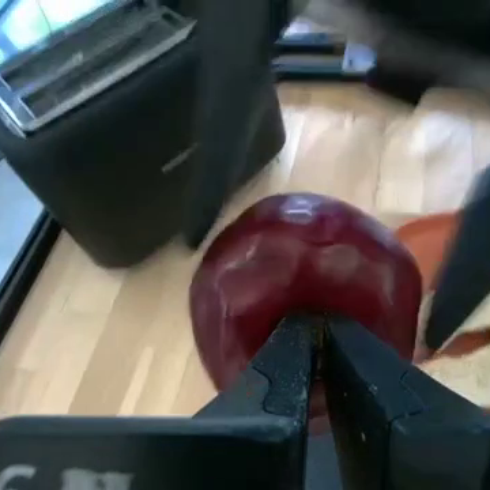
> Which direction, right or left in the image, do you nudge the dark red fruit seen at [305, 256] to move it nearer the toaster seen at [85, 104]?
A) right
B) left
B
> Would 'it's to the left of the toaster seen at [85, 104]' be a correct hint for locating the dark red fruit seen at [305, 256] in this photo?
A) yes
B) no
B
